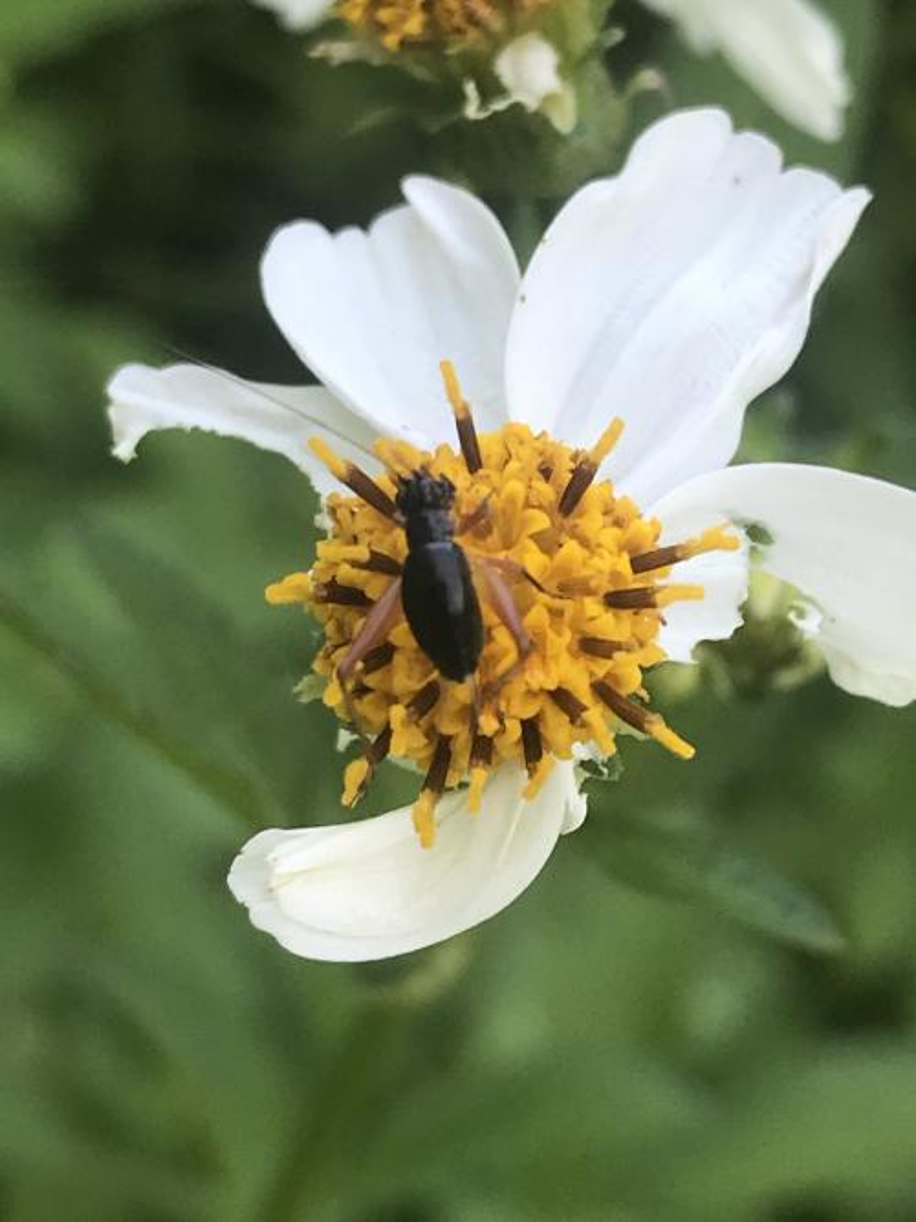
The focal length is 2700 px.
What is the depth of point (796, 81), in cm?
8.6
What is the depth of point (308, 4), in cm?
8.5
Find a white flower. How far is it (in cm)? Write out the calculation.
Location: (565, 367)
Opposite edges: (301, 953), (726, 118)
Size in pixels = √((726 − 301)² + (953 − 118)²) = 937 px
Physical size ≈ 2.6 cm
Depth = focal length × physical size ÷ size in pixels = 2700 × 2.6 ÷ 937 = 7.5 cm
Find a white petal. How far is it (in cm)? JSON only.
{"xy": [673, 297], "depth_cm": 7.6}
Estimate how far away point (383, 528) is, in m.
0.070
